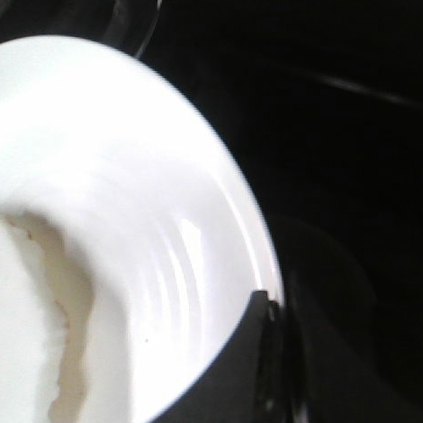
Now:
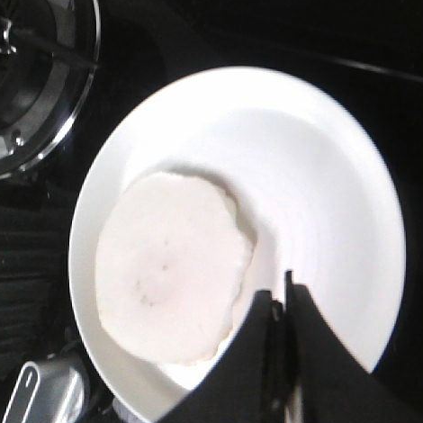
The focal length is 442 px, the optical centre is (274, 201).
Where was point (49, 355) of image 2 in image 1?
hidden
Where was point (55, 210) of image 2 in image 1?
hidden
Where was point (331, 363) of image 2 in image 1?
on the gripper
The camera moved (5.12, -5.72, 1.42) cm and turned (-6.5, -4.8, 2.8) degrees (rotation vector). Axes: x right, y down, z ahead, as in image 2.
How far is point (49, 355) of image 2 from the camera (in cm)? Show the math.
Match in image 1: hidden, so can't triangulate
Depth ≈ 27.1 cm
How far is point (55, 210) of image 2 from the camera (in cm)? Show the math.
Match in image 1: hidden, so can't triangulate
Depth ≈ 28.6 cm
